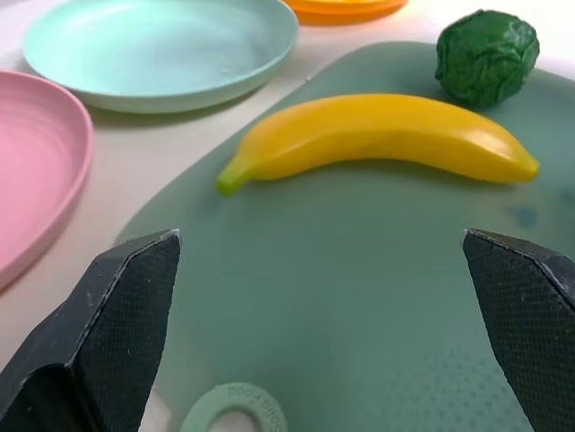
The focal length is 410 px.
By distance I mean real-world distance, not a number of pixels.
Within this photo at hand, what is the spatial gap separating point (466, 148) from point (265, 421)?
15.3 cm

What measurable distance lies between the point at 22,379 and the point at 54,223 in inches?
5.60

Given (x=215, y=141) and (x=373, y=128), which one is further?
(x=215, y=141)

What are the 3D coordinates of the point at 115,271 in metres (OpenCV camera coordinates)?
(-0.030, 0.010, 0.072)

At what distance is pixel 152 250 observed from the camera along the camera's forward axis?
0.086 m

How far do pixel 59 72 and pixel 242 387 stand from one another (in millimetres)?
250

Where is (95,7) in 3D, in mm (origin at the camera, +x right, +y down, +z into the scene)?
(-163, -177, 335)

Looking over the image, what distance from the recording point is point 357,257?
0.590 ft

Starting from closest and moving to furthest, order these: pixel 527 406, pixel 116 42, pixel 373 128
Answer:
pixel 527 406 < pixel 373 128 < pixel 116 42

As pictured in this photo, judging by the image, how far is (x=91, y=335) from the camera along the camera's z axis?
0.060m

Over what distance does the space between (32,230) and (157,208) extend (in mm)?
58

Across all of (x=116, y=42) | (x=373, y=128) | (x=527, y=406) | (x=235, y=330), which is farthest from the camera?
(x=116, y=42)

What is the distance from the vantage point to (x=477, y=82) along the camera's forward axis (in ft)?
0.788

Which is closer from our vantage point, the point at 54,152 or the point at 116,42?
the point at 54,152

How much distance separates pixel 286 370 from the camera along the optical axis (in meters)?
0.146

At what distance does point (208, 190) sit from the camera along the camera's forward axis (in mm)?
210

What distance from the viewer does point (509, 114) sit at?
0.253 metres

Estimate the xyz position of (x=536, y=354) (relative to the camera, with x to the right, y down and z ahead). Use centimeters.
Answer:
(4.4, 2.5, 7.2)

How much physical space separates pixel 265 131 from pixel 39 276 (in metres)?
0.124

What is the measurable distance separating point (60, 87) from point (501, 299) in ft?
0.824

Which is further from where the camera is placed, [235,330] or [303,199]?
[303,199]

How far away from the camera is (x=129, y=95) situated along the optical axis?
0.234 m

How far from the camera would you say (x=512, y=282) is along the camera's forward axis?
0.080m
